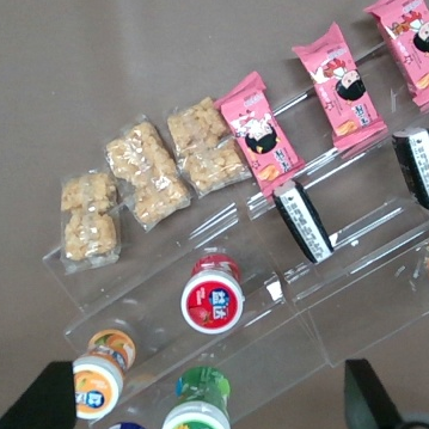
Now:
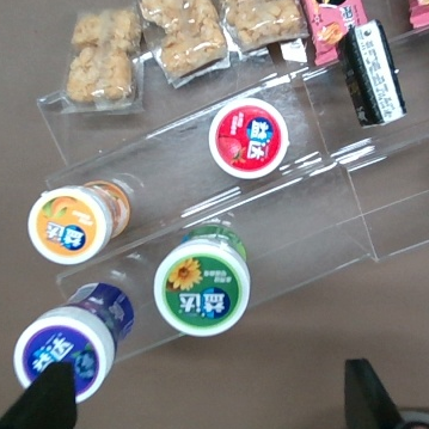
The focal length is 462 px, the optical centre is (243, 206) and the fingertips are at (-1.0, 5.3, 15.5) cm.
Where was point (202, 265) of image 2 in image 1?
[191, 427]
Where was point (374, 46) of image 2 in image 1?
[298, 206]
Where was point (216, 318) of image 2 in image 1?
out of view
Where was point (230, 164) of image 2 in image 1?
[201, 325]
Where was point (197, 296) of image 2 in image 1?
out of view
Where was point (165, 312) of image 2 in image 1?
out of view
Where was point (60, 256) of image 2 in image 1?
[87, 413]
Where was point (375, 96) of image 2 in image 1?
[306, 243]
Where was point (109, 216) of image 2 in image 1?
[118, 375]
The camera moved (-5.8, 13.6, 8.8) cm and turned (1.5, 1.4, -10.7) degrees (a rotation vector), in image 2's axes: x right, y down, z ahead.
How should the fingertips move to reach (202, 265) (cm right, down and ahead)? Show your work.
In image 1: (191, 427)
Lens distortion: small
Without the rotation = (191, 427) rotated by (-1.5, -1.4, 10.7) degrees = (137, 428)
Shift in y = 428 − 265 = 163 px
Pixels from centre = 428 − 206 = 222 px
Depth = (focal length × move down − pixels from centre × move ahead) ÷ shift = (462 × 13.6 − 222 × 8.8) ÷ 163 = (6283.2 − 1953.6) ÷ 163 = 4329.6 ÷ 163 = 26.6 cm
Right of the camera = (x − centre x) × depth ÷ focal length = (202 − 243) × 26.6 ÷ 462 = -2.4 cm
Down from the camera = (y − centre y) × depth ÷ focal length = (265 − 206) × 26.6 ÷ 462 = 3.4 cm
From the fingertips = (right, down, depth) − fingertips = (-2.4, 3.4, 26.6) − (-1.0, 5.3, 15.5) = (-1.4, -1.9, 11.1) cm
Between the fingers? no
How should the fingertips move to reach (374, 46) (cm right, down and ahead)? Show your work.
In image 1: (298, 206)
Lens distortion: small
Without the rotation = (298, 206) rotated by (-1.5, -1.4, 10.7) degrees = (285, 227)
Shift in y = 227 − 46 = 181 px
Pixels from centre = 227 − 206 = 21 px
Depth = (focal length × move down − pixels from centre × move ahead) ÷ shift = (462 × 13.6 − 21 × 8.8) ÷ 181 = (6283.2 − 184.8) ÷ 181 = 6098.4 ÷ 181 = 33.7 cm
Right of the camera ≈ 9.7 cm
Down from the camera ≈ -11.8 cm
From the fingertips = (right, down, depth) − fingertips = (9.7, -11.8, 33.7) − (-1.0, 5.3, 15.5) = (10.7, -17.1, 18.2) cm
Between the fingers? no
